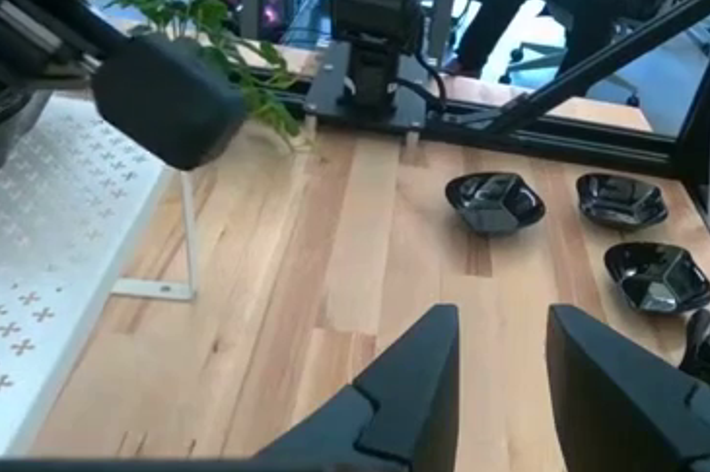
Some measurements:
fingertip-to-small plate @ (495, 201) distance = 443 mm
